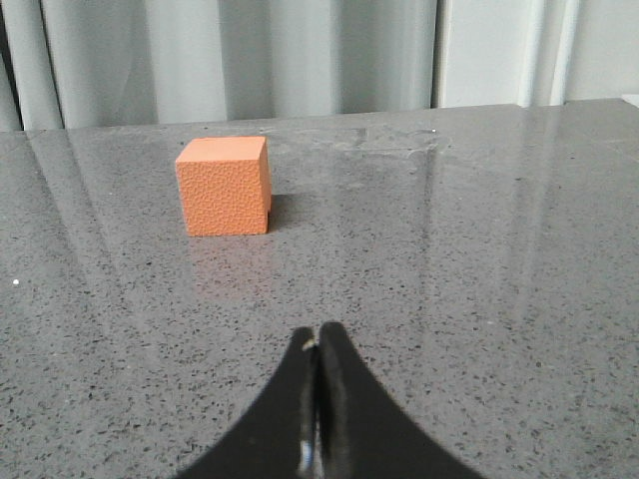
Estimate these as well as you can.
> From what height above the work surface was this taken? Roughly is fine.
about 16 centimetres
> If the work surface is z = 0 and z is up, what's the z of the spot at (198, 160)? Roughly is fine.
about 6 centimetres
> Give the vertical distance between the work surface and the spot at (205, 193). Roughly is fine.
about 3 centimetres
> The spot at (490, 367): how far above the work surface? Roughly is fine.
about 0 centimetres
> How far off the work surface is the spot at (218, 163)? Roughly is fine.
about 6 centimetres
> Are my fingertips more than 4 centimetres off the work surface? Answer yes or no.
yes
